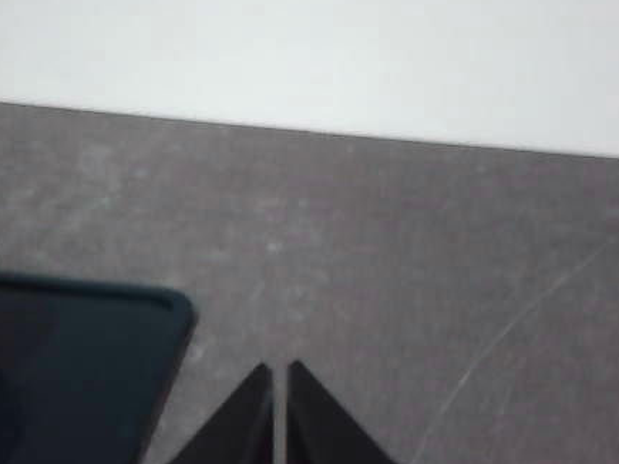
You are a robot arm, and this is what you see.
Depth comparison between the point at (316, 194) and the point at (386, 2): which is farther?
Options: the point at (386, 2) | the point at (316, 194)
the point at (386, 2)
How far is the point at (78, 444) from me, looking through this camera?
Options: 166 mm | 523 mm | 295 mm
295 mm
How far into the scene is the point at (510, 110), counting from the camera?
Options: 699 mm | 481 mm
699 mm
how far is the point at (510, 110) from the point at (386, 2) in real life
Options: 176 mm | 349 mm | 89 mm
176 mm
How far off is the point at (106, 404) from whoever took this picture?
Options: 674 mm | 318 mm
318 mm
